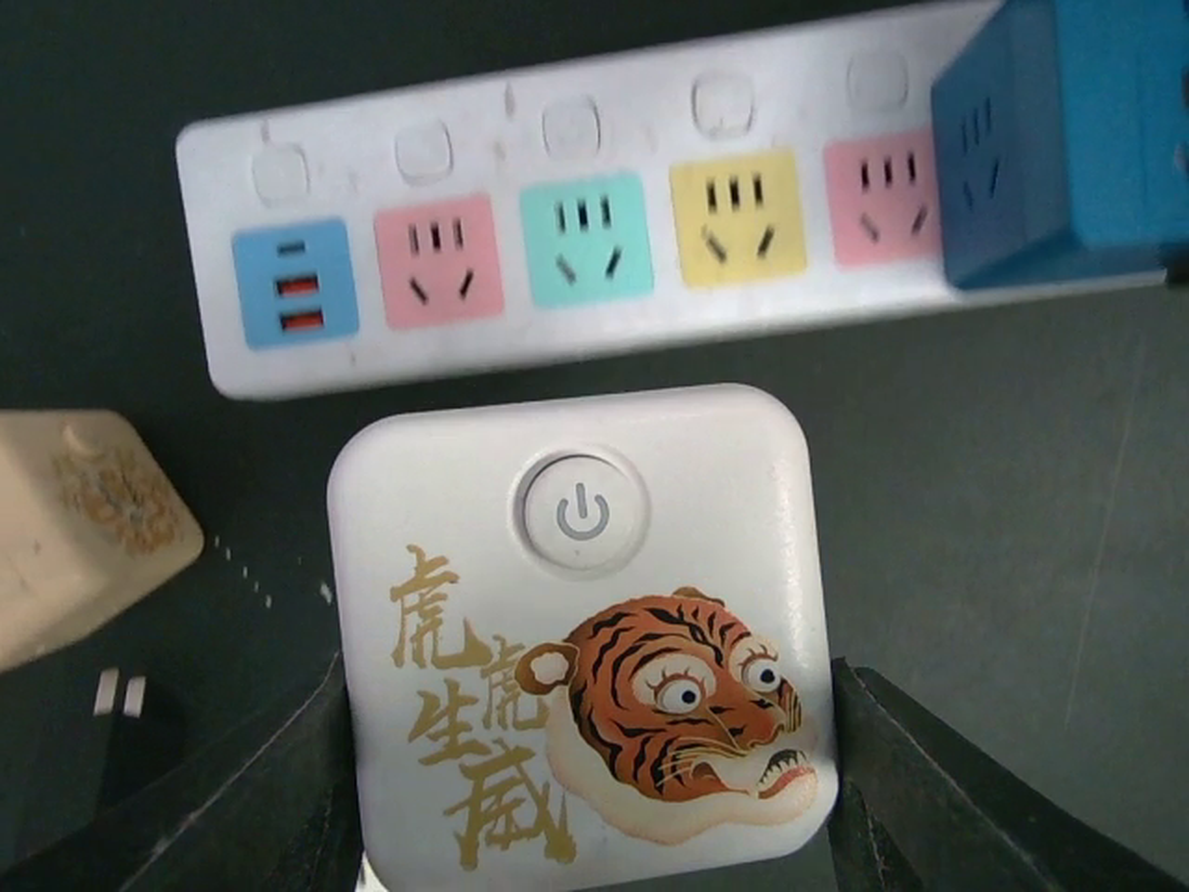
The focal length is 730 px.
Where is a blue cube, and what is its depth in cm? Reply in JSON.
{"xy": [1063, 103], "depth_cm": 13.6}
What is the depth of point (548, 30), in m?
0.226
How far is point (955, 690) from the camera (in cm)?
23.1
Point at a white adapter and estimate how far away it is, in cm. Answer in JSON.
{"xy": [584, 617], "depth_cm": 8.4}
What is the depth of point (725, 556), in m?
0.085
